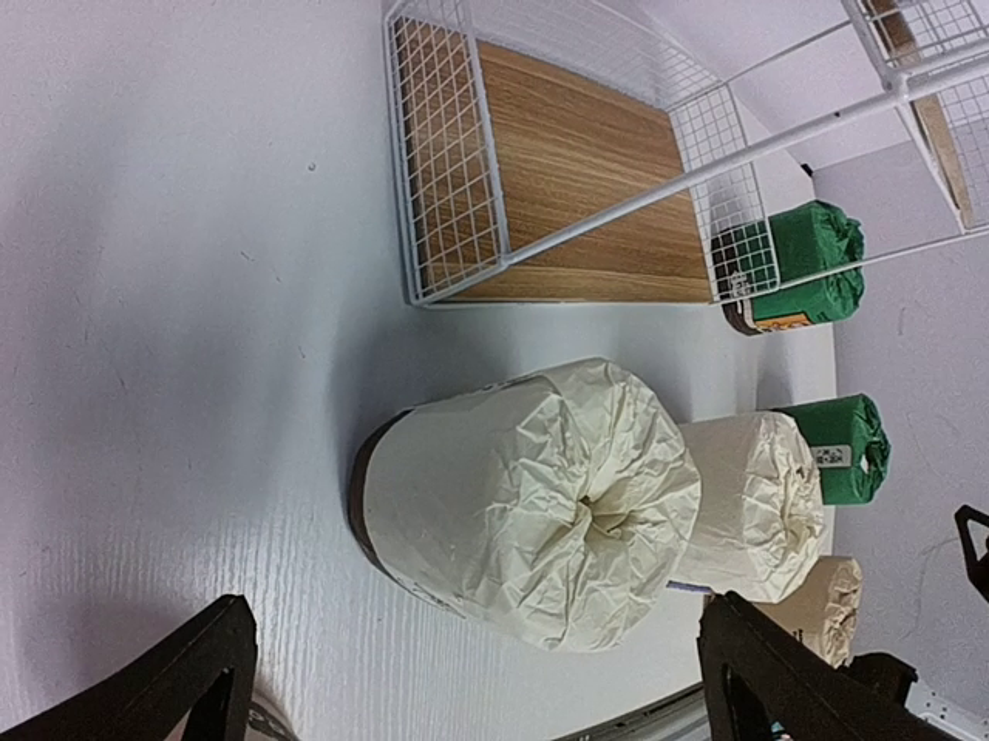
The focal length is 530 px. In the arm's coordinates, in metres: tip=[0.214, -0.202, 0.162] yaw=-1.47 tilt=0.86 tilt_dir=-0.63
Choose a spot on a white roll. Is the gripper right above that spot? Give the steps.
White roll: at (530, 502)
Going straight down, the gripper lands at: (263, 519)
Gap right in the image ≈ 0.053 m
Gap up in the image ≈ 0.019 m
Image right, in the arm's axes = (cos(yaw), sin(yaw)) = (cos(-1.47), sin(-1.47)) = (0.101, -0.995)
Image up, in the arm's axes = (-sin(yaw), cos(yaw)) = (0.995, 0.101)
Move = gap right · image right + gap up · image up = 0.053 · (0.101, -0.995) + 0.019 · (0.995, 0.101) = (0.024, -0.051) m
Target = tip + move = (0.214, -0.202) + (0.024, -0.051) = (0.238, -0.253) m
Distance to move = √(0.024² + (-0.051)²) = 0.056 m
Lined up (within 0.02 m)? 0.056 ≥ 0.02, so no
